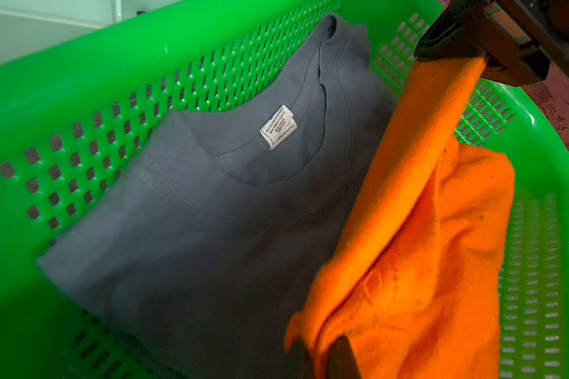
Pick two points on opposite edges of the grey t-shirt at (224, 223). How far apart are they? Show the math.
Physical span ≈ 26.8 cm
Edges: (143, 342), (362, 25)
Span in pixels = √((362 - 143)² + (342 - 25)²) = 385 px
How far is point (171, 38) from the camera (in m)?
0.126
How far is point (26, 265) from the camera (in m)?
0.115
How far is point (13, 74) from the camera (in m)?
0.091
